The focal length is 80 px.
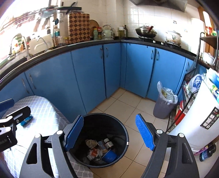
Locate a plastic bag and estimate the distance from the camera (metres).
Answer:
(170,97), 0.723 metres

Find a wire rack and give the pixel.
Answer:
[185, 109]

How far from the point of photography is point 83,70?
704 mm

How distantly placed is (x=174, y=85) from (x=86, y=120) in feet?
3.355

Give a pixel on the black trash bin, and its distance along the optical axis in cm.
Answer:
(123, 131), 29.3 cm

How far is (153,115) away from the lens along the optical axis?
938 mm

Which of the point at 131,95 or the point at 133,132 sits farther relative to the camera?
the point at 131,95

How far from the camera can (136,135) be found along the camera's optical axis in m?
0.755

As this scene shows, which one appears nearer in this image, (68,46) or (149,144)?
(149,144)

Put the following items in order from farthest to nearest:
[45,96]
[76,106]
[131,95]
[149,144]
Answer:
[131,95] → [76,106] → [45,96] → [149,144]

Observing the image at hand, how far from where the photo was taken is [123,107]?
107.8 cm

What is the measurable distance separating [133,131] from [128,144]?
648 millimetres

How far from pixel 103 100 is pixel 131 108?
1.306ft

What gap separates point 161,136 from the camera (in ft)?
0.202

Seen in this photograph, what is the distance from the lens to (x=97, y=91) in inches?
38.28

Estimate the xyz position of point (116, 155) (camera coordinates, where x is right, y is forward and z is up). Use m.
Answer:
(0.035, 0.346, -0.320)

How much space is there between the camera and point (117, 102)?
45.76 inches

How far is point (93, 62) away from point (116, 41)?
43.6cm

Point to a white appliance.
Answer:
[198,116]

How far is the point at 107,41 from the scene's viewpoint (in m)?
0.784

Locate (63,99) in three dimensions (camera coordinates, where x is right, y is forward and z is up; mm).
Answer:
(-385, 635, -58)
